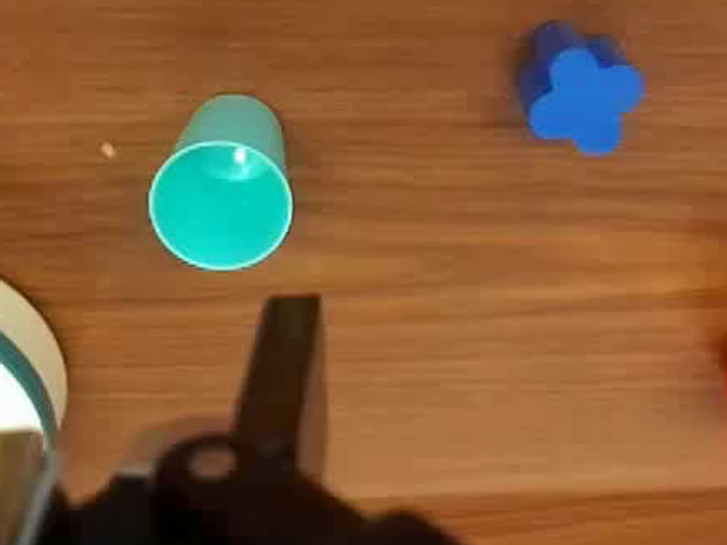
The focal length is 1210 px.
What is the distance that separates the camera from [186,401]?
534mm

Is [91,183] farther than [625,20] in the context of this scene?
Yes

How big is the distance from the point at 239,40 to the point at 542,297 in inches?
6.51

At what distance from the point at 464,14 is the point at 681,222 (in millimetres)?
128

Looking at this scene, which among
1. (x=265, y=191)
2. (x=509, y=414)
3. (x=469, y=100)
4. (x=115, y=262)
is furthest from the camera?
(x=509, y=414)

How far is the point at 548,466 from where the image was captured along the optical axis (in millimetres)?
549

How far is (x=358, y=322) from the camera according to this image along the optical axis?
51.6 centimetres

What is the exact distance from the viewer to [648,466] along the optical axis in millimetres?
549

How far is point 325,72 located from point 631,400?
20.1cm

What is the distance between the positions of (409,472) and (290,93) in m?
0.185

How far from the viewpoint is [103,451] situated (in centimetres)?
54.5

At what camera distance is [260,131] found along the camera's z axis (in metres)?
0.441

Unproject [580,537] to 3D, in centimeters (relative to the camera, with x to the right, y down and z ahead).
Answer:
(10.1, 12.3, 56.7)

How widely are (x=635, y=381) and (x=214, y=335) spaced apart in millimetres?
183

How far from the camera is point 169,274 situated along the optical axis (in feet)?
1.659

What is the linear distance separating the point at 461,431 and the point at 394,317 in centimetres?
6.5

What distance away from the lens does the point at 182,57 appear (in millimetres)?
465

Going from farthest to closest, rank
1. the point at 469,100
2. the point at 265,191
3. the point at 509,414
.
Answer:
the point at 509,414 > the point at 469,100 > the point at 265,191

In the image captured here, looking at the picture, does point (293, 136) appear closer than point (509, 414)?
Yes

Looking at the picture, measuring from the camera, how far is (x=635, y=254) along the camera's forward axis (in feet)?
1.646

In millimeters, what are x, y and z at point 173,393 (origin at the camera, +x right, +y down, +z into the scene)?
(-81, 51, 532)

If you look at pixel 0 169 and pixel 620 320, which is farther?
pixel 620 320

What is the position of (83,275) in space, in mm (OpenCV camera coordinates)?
(-114, 1, 506)
